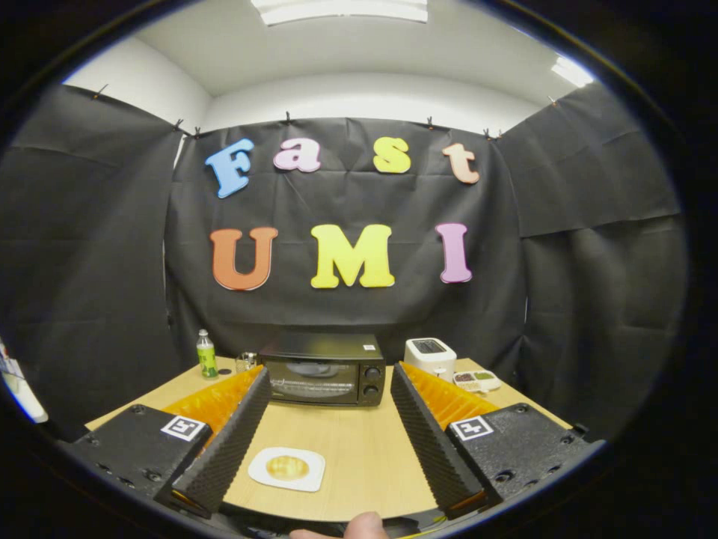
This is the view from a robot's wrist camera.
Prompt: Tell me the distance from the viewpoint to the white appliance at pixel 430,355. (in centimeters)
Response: Somewhere near 61.8 cm.

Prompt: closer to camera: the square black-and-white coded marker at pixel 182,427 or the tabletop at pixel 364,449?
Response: It looks like the square black-and-white coded marker is nearer.

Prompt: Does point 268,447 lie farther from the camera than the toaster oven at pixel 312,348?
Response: No

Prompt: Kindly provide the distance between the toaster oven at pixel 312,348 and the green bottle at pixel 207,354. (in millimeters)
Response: Best guess: 373 mm.

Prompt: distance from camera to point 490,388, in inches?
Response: 23.2 in or so.

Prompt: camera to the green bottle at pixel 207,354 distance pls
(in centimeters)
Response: I'd say 64.4 cm.

